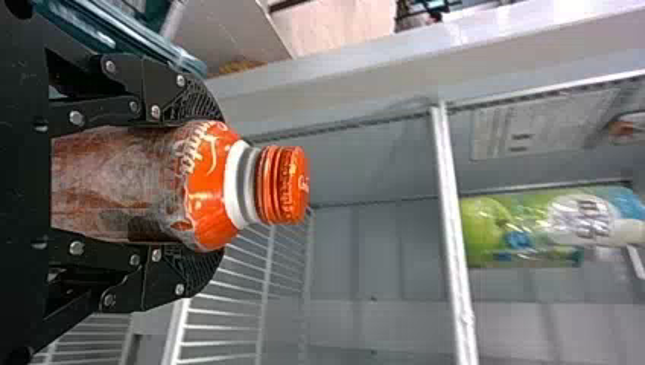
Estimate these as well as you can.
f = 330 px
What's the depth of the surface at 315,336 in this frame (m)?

approx. 0.626 metres

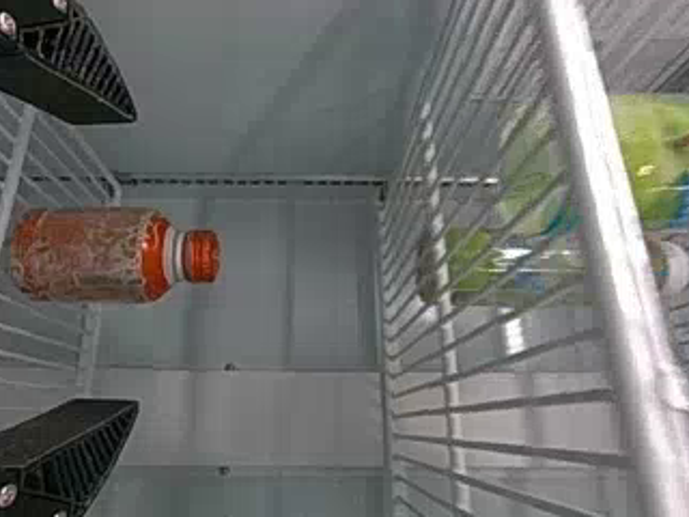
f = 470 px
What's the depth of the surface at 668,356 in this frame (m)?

approx. 0.123 metres

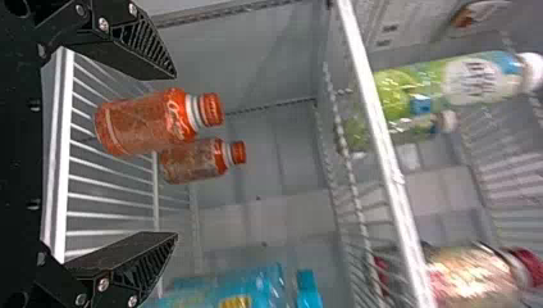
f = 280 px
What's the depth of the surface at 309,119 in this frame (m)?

approx. 0.613 metres

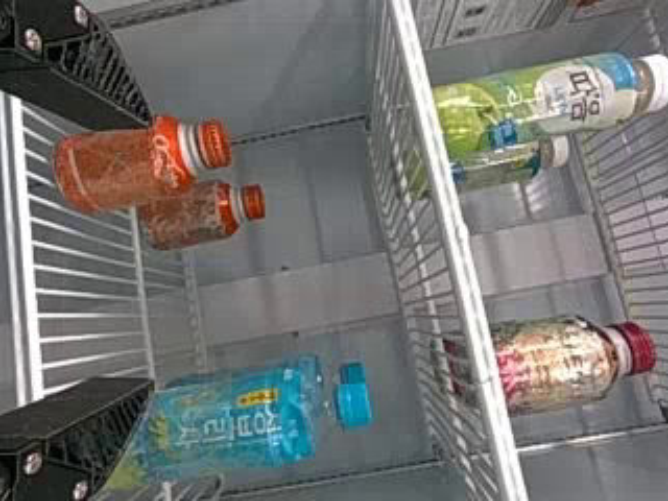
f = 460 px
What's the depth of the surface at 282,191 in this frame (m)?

approx. 0.658 metres

